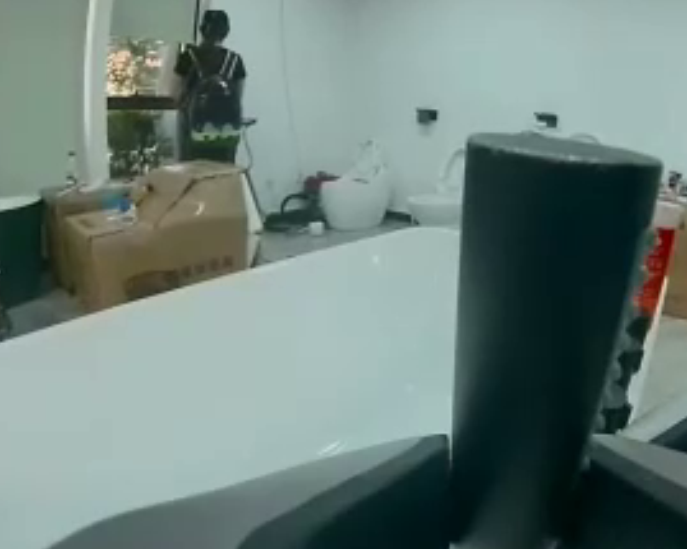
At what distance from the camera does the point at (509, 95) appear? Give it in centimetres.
Roughly 332.9 cm.
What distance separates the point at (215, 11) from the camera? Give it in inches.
109.3 in or so.
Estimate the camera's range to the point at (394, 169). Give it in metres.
Close to 4.565 m.
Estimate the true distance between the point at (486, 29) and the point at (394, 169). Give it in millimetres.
Roughly 1906 mm in a straight line.
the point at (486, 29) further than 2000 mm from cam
yes
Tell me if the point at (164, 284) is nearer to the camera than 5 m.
yes
